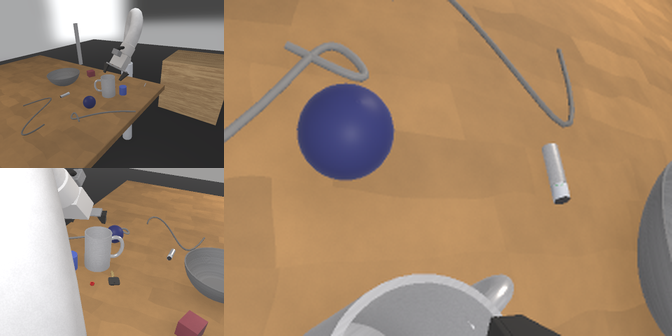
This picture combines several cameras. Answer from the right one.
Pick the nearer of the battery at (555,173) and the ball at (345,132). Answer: The ball.
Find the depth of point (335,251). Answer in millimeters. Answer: 215 mm.
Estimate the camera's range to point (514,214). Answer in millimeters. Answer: 293 mm.
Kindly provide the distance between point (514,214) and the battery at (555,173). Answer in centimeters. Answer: 5.6 cm.
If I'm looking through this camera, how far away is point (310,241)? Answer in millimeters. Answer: 211 mm.
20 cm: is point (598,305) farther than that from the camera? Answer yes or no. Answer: Yes.
